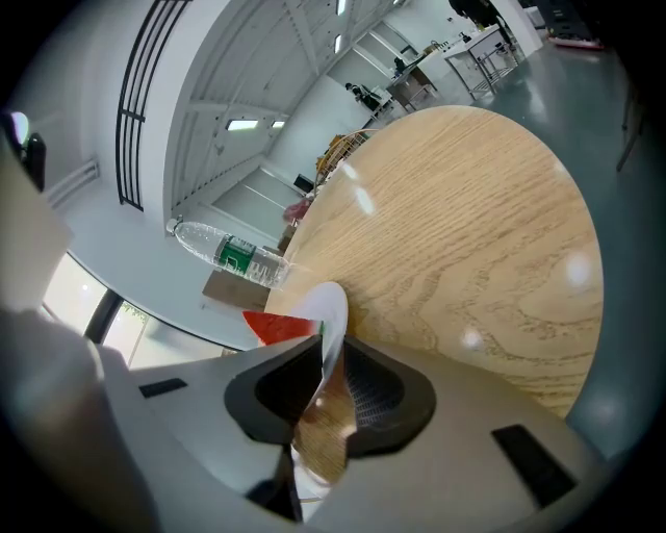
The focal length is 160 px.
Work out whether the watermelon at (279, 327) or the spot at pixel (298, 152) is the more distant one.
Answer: spot at pixel (298, 152)
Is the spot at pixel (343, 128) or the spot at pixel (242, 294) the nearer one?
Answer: spot at pixel (242, 294)
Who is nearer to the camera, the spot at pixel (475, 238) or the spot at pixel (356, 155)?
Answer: spot at pixel (475, 238)
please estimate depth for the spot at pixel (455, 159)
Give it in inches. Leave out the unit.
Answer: 3.5
